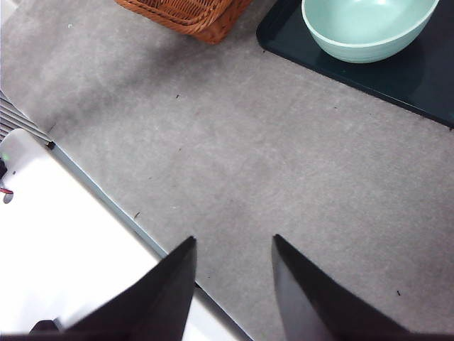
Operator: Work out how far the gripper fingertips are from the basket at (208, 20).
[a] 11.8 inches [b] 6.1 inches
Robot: [a]
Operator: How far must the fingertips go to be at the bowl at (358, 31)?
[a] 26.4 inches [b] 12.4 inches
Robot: [b]
